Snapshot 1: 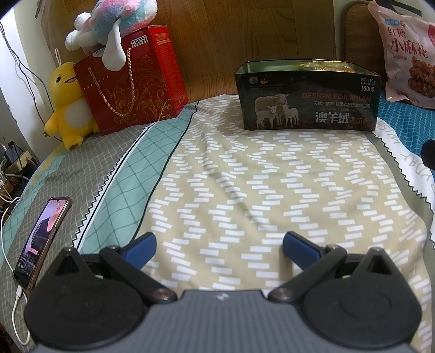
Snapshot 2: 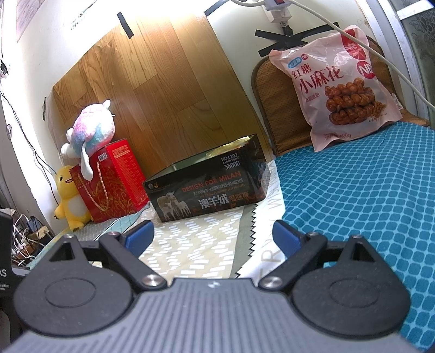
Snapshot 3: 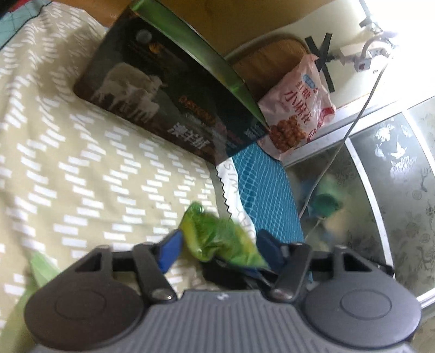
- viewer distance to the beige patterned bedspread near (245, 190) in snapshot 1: 7 inches
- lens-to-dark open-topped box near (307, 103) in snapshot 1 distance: 9 inches
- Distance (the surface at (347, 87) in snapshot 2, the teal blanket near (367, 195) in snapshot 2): 9 inches
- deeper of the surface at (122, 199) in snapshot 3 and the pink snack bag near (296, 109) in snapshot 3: the pink snack bag near (296, 109) in snapshot 3
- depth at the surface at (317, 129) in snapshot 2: 13 inches
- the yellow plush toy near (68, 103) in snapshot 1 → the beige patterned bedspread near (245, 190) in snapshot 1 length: 17 inches
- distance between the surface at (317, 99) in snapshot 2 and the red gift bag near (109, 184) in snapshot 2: 20 inches
